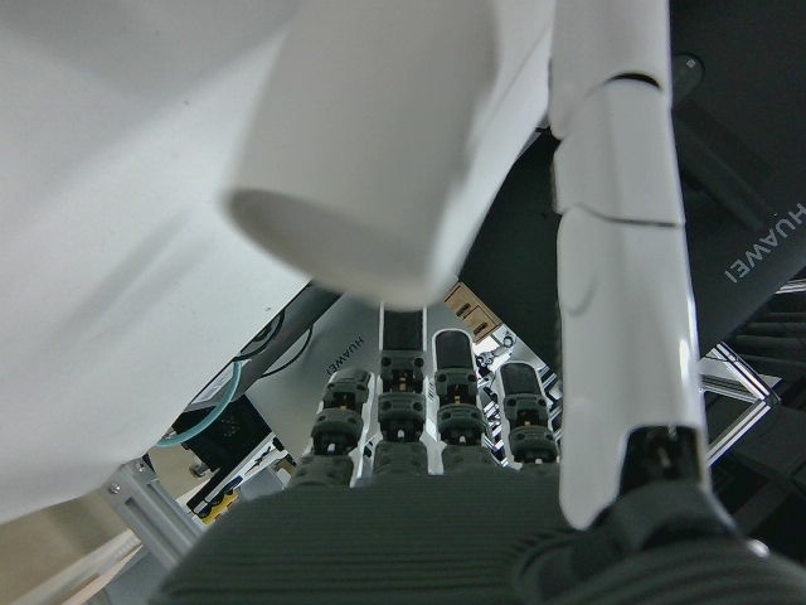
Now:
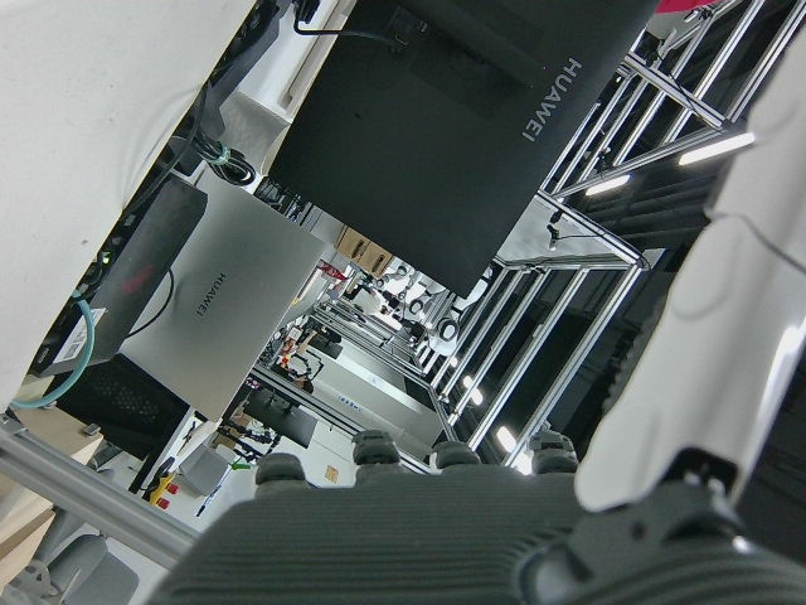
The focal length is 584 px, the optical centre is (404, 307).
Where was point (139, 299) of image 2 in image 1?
[279, 350]
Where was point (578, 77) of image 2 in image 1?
[803, 225]
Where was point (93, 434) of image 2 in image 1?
[202, 475]
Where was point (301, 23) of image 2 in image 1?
hidden
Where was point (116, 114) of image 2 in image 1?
hidden
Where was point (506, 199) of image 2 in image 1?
hidden
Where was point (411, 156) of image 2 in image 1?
hidden
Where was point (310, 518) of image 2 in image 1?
on the gripper
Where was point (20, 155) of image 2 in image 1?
hidden
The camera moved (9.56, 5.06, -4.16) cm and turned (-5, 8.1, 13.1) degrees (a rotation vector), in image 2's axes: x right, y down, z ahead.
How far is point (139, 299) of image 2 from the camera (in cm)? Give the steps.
Same point in image 1: (279, 350)
Lens distortion: small
Corrected for the turn = (279, 350) rotated by (5, -8.1, -13.1) degrees = (199, 338)
Disparity in x = 199 − 139 = 60 px
Pixels from centre = 199 − 404 = -205 px
Depth = (focal length × move right − pixels from centre × move ahead) / disparity = (584 × 9.56 − (-205) × (-4.16)) / 60 = (5583.04 − 852.8) / 60 = 4730.24 / 60 = 78.8 cm
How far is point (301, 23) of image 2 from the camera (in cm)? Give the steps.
Same point in image 1: hidden, so can't triangulate
Estimated depth ≈ 88.9 cm
